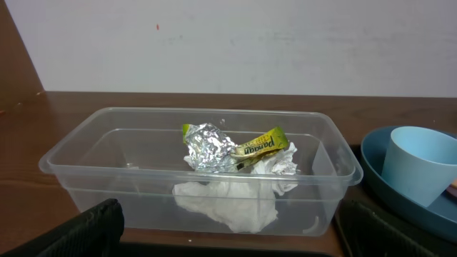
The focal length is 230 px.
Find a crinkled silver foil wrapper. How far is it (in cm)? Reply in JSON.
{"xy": [211, 146], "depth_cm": 31.6}
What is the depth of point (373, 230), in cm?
7.1
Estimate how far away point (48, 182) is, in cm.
33.5
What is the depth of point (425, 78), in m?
0.56
